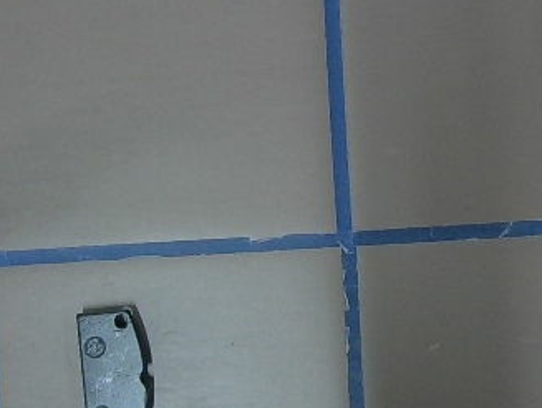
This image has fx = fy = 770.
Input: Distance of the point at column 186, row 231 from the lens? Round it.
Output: 51 cm or so.
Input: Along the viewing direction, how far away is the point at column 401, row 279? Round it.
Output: It's roughly 50 cm from the lens.
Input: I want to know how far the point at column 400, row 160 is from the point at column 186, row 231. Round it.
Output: roughly 15 cm
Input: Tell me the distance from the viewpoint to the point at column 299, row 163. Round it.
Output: Close to 50 cm.
